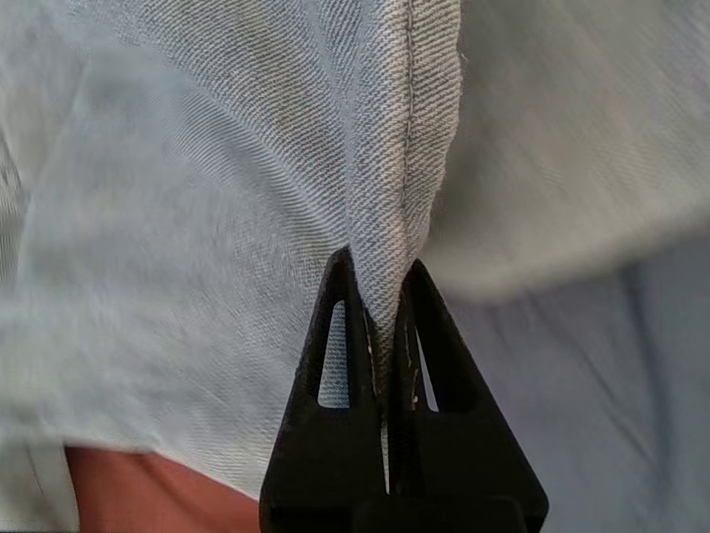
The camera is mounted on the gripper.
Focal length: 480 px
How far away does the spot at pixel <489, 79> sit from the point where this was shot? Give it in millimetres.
171 millimetres
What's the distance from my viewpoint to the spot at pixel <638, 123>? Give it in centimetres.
17.2 centimetres
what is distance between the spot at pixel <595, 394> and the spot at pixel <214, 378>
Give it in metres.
0.157 metres
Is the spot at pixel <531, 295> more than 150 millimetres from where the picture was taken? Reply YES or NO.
YES
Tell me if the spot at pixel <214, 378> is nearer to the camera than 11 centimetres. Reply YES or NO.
NO
